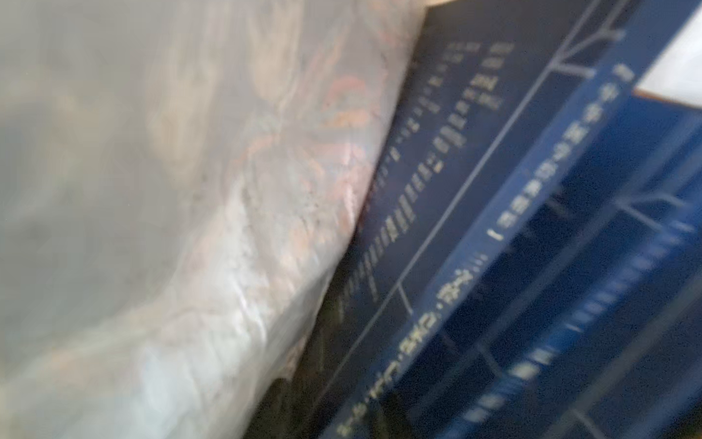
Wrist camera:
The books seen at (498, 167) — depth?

7.1 cm from the camera.

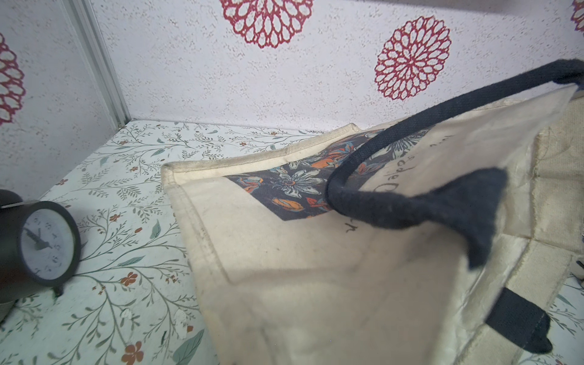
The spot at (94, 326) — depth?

20.3 cm from the camera.

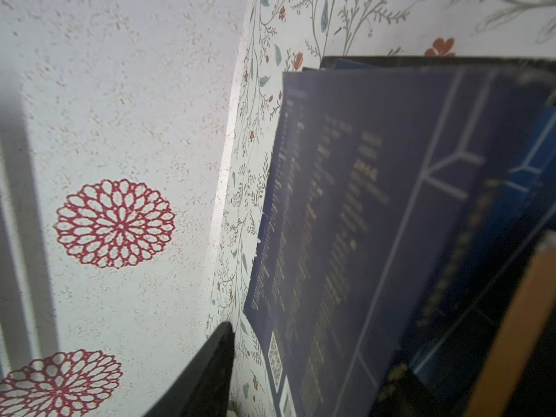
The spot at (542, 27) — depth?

8.7 cm from the camera.

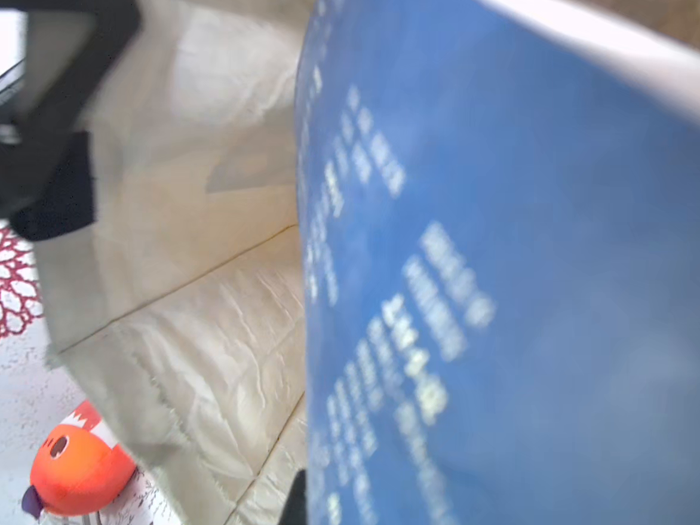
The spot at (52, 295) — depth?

16.6 cm from the camera.

